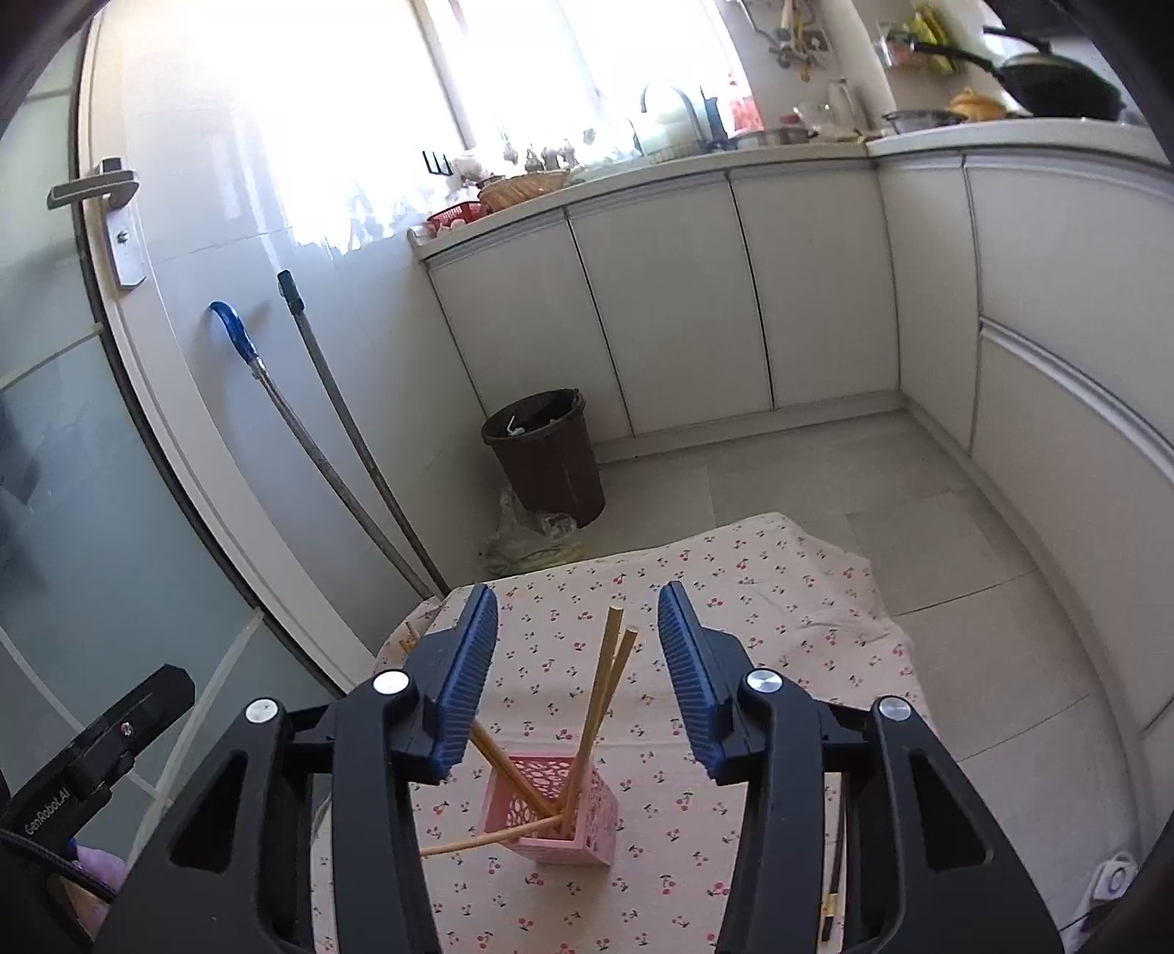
Planning a pinch grasp on the dark bin: how wide is it?
(A) 13 cm
(B) 36 cm
(C) 21 cm
(D) 62 cm
=> (C)
Which has the larger distance to the camera, the cherry-print cloth or the dark bin?
(A) the dark bin
(B) the cherry-print cloth
=> (A)
